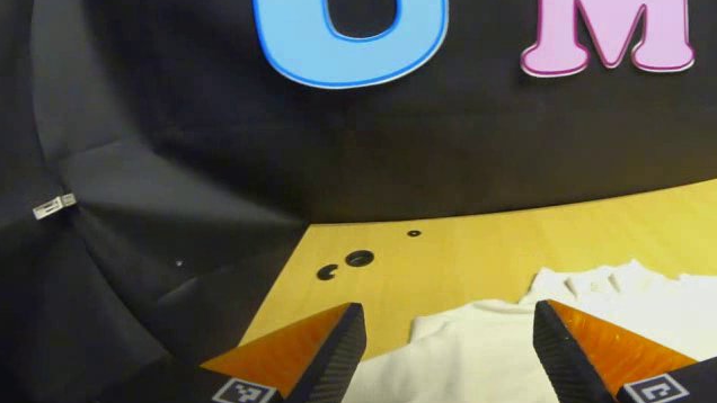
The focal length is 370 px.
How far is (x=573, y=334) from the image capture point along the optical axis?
105mm

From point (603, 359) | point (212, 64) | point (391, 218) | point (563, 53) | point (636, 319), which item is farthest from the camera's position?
point (391, 218)

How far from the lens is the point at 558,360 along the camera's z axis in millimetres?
101

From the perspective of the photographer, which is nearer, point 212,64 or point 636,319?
point 636,319

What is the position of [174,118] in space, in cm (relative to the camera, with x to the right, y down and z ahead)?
(-35.6, -15.5, 60.2)

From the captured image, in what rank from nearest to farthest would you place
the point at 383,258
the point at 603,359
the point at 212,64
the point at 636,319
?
the point at 603,359
the point at 636,319
the point at 212,64
the point at 383,258

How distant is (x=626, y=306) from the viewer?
365 millimetres

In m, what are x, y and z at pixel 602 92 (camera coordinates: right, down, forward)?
(0.396, -0.196, 0.467)

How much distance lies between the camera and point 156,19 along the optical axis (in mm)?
492

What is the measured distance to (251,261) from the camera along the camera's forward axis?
0.78m

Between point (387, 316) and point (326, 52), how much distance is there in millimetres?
442

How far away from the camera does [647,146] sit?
1.688ft

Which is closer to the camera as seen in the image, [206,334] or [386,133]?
[386,133]

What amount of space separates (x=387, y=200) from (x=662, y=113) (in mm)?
562

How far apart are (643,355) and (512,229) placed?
58.6cm

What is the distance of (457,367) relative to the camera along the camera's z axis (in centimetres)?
36.4

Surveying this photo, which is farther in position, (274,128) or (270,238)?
(270,238)

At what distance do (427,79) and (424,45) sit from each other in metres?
0.06

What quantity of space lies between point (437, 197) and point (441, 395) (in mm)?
420

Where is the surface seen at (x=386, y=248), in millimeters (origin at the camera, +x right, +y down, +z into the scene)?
(49, 99, 667)

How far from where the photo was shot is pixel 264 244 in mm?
774

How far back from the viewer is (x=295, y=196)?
0.70m

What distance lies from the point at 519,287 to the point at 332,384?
45.7 centimetres
